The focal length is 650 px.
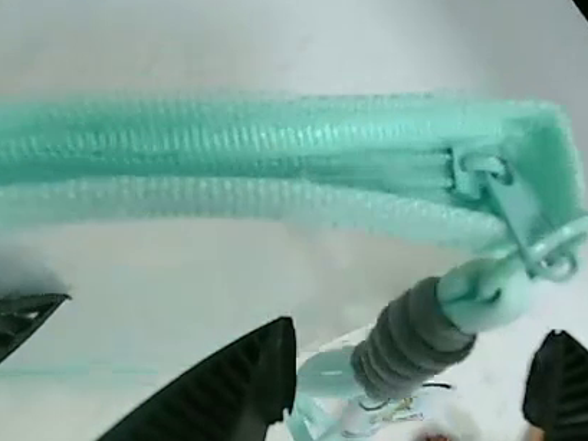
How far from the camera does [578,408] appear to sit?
0.101 meters

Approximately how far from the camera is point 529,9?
0.412 meters

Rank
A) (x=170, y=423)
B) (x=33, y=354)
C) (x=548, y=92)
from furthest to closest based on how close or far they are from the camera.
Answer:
(x=548, y=92) → (x=33, y=354) → (x=170, y=423)

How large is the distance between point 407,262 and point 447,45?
139 millimetres

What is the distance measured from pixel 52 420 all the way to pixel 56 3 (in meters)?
0.194

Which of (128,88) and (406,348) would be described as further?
(128,88)

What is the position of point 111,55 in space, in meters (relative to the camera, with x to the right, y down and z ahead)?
(-0.088, -0.080, 0.324)

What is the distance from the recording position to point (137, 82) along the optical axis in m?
0.324

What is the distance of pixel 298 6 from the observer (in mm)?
364

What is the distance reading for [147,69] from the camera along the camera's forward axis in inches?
12.90

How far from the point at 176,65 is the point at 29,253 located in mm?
116

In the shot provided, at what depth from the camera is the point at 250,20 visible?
1.156 feet

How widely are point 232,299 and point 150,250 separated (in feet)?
0.144

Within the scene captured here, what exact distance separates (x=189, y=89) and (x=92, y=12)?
5.8 cm

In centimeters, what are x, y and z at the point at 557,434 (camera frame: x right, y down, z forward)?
(3.9, 3.2, 9.5)

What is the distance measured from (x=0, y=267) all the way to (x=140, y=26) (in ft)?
0.446

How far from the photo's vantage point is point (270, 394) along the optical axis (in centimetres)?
12.0

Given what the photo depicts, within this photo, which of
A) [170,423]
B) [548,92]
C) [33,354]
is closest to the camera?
[170,423]

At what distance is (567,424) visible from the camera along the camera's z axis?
9.7 cm

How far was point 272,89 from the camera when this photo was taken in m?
0.345

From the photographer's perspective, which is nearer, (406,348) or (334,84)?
(406,348)

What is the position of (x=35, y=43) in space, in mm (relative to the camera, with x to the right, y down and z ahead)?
(-121, -83, 315)
